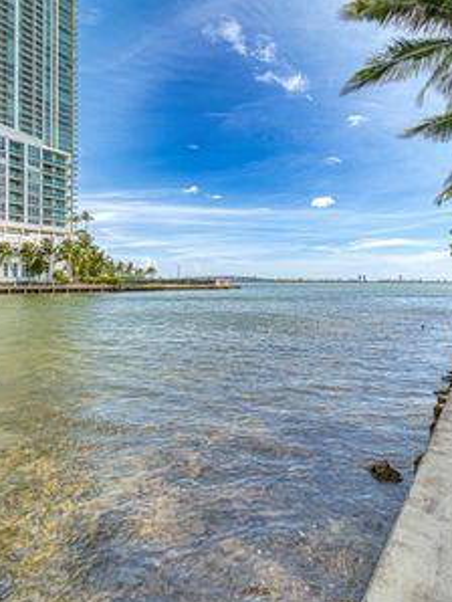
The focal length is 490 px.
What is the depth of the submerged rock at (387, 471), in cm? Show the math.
Opposite edges: (375, 461), (398, 483)
Physical size ≈ 32.0 cm
Size in the image = √((398 - 375)² + (483 - 461)²) = 32 px
Depth = focal length × physical size / size in the image = 490 × 32.0 / 32 = 490.0 cm
